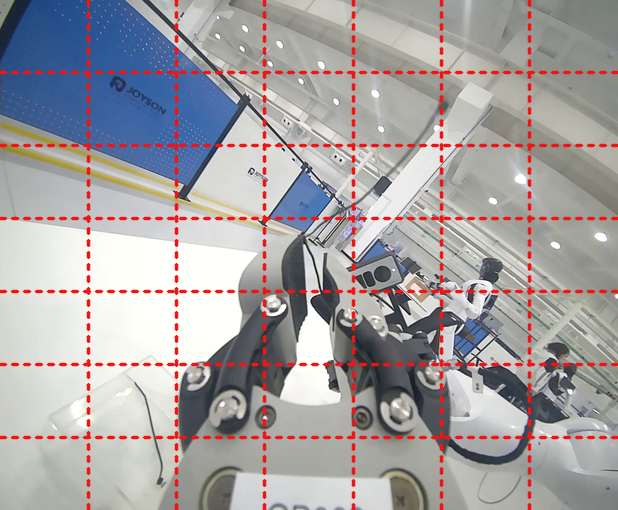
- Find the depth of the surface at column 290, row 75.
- 5.43 meters
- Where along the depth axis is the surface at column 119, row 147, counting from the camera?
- 1.62 meters
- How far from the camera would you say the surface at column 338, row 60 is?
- 4.87 meters
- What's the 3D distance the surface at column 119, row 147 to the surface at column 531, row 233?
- 6.92 meters
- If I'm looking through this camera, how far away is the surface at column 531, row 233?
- 4.76 meters
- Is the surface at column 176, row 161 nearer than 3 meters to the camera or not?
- Yes
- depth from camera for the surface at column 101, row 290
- 0.28 meters
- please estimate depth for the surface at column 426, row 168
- 4.35 meters
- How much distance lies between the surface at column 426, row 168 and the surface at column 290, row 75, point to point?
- 3.98 meters
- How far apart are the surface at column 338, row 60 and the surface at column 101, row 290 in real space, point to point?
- 6.34 meters
